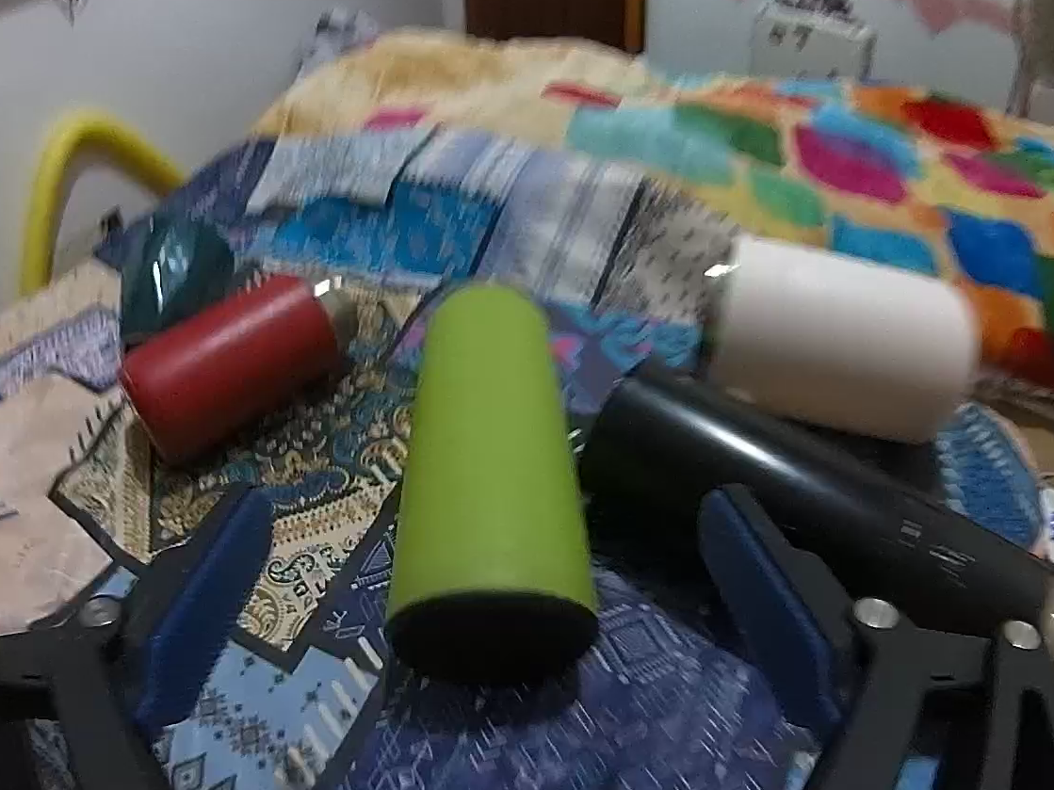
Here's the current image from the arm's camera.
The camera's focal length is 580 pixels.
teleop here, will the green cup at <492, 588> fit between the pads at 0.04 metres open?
Nope
